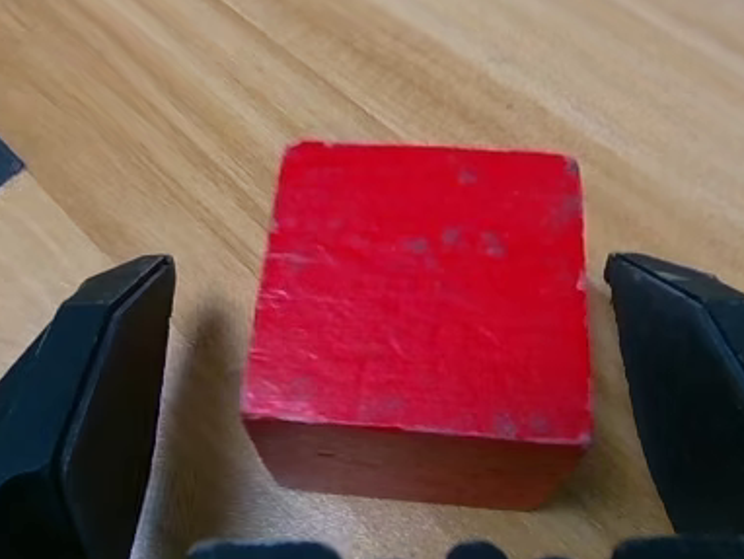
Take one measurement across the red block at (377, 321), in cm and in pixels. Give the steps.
Real size ≈ 3.7 cm
Opposite edges: (254, 315), (588, 334)
Size in pixels = sqrt((588 - 254)^2 + (334 - 315)^2) = 335 px
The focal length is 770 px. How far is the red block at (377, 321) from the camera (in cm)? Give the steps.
Distance from the camera = focal length * real size / size in pixels = 770 * 3.7 / 335 = 8.5 cm
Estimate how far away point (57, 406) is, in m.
0.084
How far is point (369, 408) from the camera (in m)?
0.082
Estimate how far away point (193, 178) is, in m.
0.148
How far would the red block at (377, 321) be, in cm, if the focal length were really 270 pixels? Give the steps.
Distance from the camera = focal length * real size / size in pixels = 270 * 3.7 / 335 = 3.0 cm
